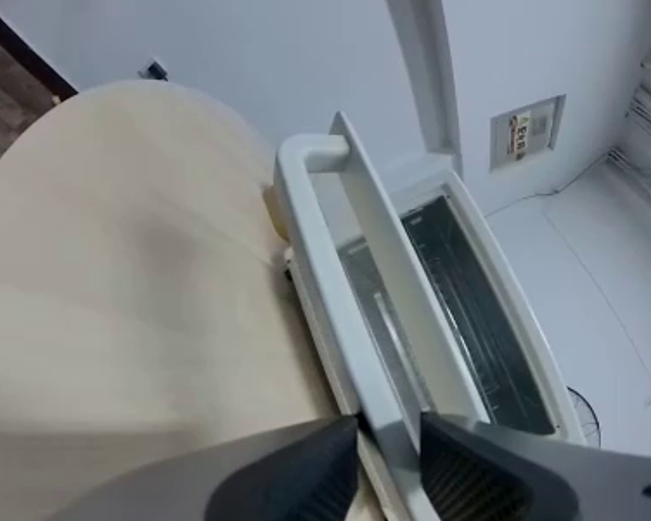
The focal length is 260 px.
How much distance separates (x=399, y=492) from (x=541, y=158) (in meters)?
1.964

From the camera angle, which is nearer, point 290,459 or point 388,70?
point 290,459

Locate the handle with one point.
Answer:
[298, 184]

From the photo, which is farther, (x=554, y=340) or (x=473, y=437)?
(x=554, y=340)

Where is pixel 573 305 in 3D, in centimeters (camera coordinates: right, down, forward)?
(154.3, 25.0, 116.0)

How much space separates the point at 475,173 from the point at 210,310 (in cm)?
158.0

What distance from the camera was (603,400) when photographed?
2.755 feet

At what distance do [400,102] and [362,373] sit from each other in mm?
1290

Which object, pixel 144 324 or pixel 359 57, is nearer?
pixel 144 324

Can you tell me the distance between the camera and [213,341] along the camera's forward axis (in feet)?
0.648

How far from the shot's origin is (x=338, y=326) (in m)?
0.109

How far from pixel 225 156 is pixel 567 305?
1.877 metres

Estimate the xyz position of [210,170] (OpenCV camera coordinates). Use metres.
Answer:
(-0.143, -0.111, 0.318)

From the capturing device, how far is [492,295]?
0.238 metres

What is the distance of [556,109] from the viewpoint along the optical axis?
102.5cm

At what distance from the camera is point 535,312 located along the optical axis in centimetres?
126.7

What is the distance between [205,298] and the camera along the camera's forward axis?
21.4cm

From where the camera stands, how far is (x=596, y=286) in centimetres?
112.2
